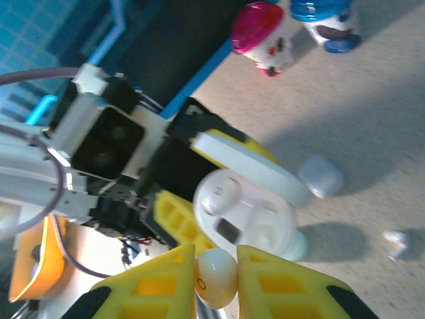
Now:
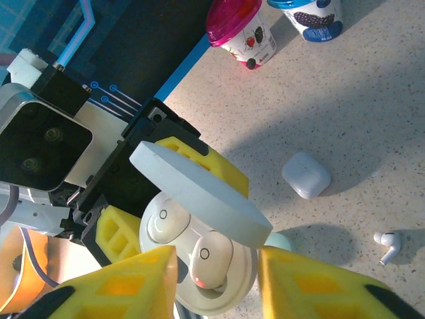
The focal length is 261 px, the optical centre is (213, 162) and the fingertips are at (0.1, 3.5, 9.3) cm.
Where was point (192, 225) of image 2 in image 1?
[240, 197]
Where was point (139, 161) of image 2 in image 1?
[204, 145]
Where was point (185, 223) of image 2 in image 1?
[237, 196]
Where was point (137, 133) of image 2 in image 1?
[183, 127]
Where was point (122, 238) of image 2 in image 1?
[178, 215]
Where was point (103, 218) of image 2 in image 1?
[159, 201]
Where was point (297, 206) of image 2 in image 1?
[312, 205]
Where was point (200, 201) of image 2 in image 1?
[263, 173]
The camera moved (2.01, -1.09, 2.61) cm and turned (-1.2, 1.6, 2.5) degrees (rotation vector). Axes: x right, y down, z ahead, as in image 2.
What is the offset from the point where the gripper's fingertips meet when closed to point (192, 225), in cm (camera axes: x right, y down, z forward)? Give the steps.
Same point in image 1: (240, 197)
Lens distortion: small
Corrected for the turn = (240, 197) rotated by (1.2, -1.6, -2.5) degrees = (234, 190)
Disparity in x = 234 - 192 = 42 px
Pixels from centre = 234 - 213 = 21 px
Depth = (focal length * move right - pixels from centre * move ahead) / disparity = (261 * 2.01 - 21 * 2.61) / 42 = (524.61 - 54.81) / 42 = 469.8 / 42 = 11.2 cm
Right of the camera = (x - centre x) * depth / focal length = (192 - 213) * 11.2 / 261 = -0.9 cm
Down from the camera = (y - centre y) * depth / focal length = (225 - 162) * 11.2 / 261 = 2.7 cm
From the fingertips = (right, down, depth) - fingertips = (-0.9, 2.7, 11.2) - (0.1, 3.5, 9.3) = (-1.0, -0.8, 1.9) cm
Between the fingers? no
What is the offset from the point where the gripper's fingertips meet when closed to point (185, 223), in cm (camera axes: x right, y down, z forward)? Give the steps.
Same point in image 1: (237, 196)
Lens distortion: small
Corrected for the turn = (237, 196) rotated by (1.2, -1.6, -2.5) degrees = (231, 189)
Disparity in x = 231 - 185 = 46 px
Pixels from centre = 231 - 213 = 18 px
Depth = (focal length * move right - pixels from centre * move ahead) / disparity = (261 * 2.01 - 18 * 2.61) / 46 = (524.61 - 46.98) / 46 = 477.63 / 46 = 10.4 cm
Right of the camera = (x - centre x) * depth / focal length = (185 - 213) * 10.4 / 261 = -1.1 cm
Down from the camera = (y - centre y) * depth / focal length = (223 - 162) * 10.4 / 261 = 2.4 cm
From the fingertips = (right, down, depth) - fingertips = (-1.1, 2.4, 10.4) - (0.1, 3.5, 9.3) = (-1.2, -1.1, 1.1) cm
Between the fingers? maybe
